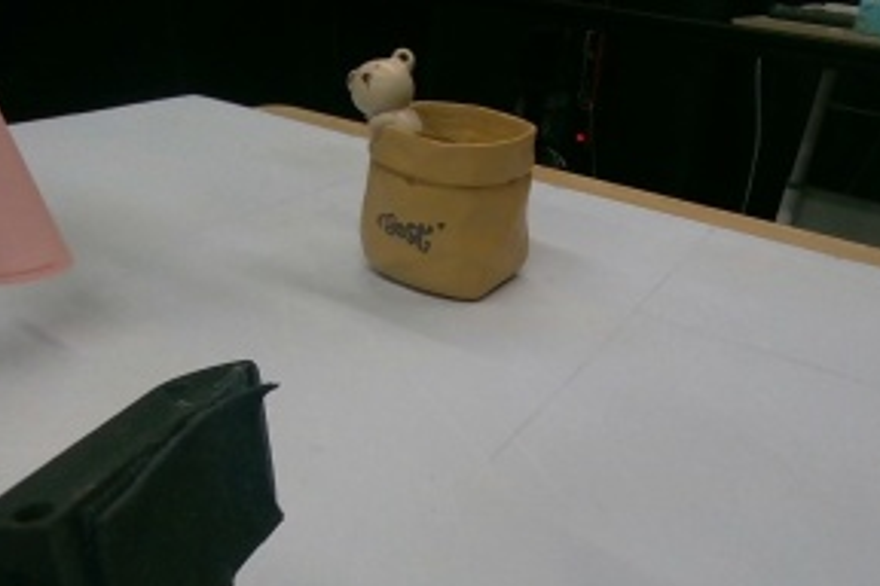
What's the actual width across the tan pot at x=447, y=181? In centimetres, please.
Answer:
I'd estimate 7 cm.
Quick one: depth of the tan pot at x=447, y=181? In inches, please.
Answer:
Somewhere near 11 in.
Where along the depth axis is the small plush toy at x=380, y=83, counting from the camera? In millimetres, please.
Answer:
Somewhere near 286 mm.
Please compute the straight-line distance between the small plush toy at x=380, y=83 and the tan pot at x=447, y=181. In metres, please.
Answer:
The distance is about 0.05 m.
